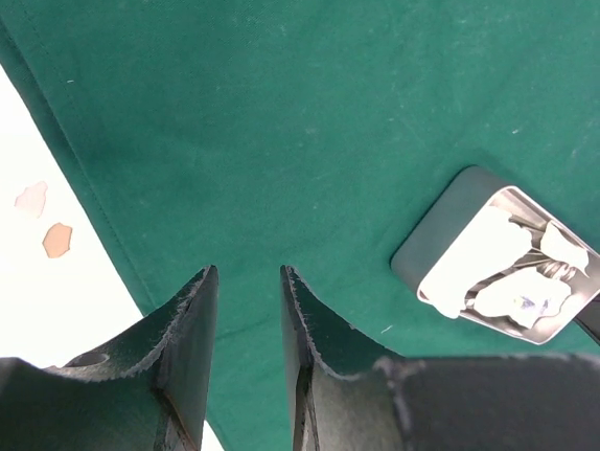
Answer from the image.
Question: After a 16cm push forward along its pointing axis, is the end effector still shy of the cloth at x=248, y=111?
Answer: no

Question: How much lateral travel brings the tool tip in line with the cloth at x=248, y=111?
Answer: 0.2cm to the left.

